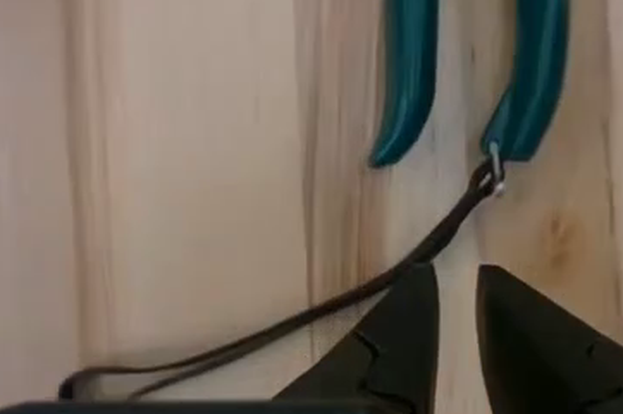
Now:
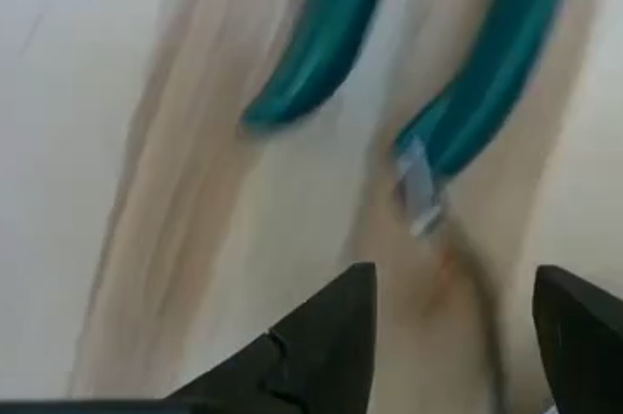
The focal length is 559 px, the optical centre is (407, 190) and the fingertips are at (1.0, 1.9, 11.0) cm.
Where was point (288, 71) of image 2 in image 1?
[387, 129]
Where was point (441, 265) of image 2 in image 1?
[551, 227]
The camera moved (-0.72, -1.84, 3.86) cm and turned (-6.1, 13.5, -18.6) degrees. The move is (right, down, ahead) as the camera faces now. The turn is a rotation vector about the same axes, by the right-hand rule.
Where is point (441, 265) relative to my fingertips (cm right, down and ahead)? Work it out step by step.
Match in image 1: (551, 227)
Lens distortion: small
Without the rotation = (551, 227) rotated by (6.1, -13.5, 18.6) degrees = (409, 190)
Disparity in y = 190 − 265 = -75 px
Pixels from centre = 190 − 190 = 0 px
Depth = (focal length × move down − pixels from centre × move ahead) ÷ disparity = (559 × (-1.84) − 0 × 3.86) ÷ (-75) = (-1028.56 − 0) ÷ (-75) = -1028.56 ÷ (-75) = 13.7 cm
Right of the camera = (x − centre x) × depth ÷ focal length = (441 − 407) × 13.7 ÷ 559 = 0.8 cm
Down from the camera = (y − centre y) × depth ÷ focal length = (265 − 190) × 13.7 ÷ 559 = 1.8 cm
From the fingertips = (right, down, depth) − fingertips = (0.8, 1.8, 13.7) − (1.0, 1.9, 11.0) = (-0.2, -0.1, 2.7) cm
Would the fingertips close on that exact spot? no
